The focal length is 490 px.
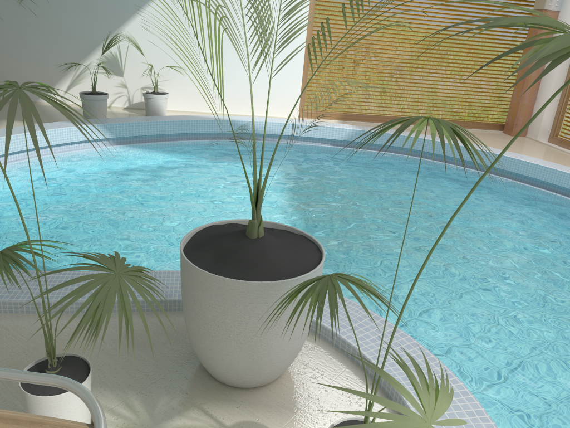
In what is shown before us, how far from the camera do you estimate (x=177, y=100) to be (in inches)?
334

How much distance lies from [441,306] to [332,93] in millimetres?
13889

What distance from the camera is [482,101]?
559 inches

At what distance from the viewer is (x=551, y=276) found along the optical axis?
14.3 ft

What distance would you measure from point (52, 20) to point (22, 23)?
460mm

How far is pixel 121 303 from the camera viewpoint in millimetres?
1529

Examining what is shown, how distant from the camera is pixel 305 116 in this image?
29.7ft

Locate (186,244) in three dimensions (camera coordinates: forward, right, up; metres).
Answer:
(2.30, -0.46, -0.14)

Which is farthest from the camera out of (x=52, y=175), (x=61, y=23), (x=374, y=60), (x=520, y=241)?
(x=374, y=60)

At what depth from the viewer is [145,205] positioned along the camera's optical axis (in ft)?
16.6

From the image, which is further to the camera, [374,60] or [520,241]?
[374,60]

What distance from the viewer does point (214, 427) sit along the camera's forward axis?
2.08 m

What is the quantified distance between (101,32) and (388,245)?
6028 mm

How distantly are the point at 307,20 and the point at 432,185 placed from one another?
144 inches

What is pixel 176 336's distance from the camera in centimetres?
264

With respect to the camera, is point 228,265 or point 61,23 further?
point 61,23

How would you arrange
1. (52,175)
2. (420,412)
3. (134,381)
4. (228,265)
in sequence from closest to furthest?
(420,412) → (228,265) → (134,381) → (52,175)

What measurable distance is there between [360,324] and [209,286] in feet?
3.60

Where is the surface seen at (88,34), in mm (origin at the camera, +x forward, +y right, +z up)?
(7912, -3145, 2868)

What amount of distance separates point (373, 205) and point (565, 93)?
5236 mm

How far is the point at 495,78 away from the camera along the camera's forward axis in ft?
31.5

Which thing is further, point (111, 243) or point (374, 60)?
point (374, 60)

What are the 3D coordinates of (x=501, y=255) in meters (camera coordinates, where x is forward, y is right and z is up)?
(4.67, 2.05, -0.39)
